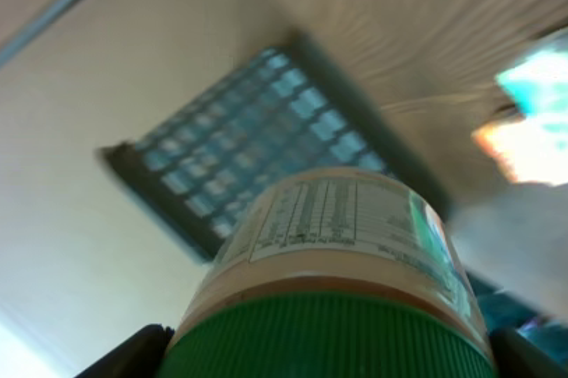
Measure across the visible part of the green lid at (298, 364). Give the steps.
Physical size ~ 5.5 cm
Opposite edges: (162, 364), (490, 364)
Size in the image = 490 - 162 = 328 px
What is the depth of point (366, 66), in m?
0.48
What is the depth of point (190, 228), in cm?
50.6
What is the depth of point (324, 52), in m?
0.55
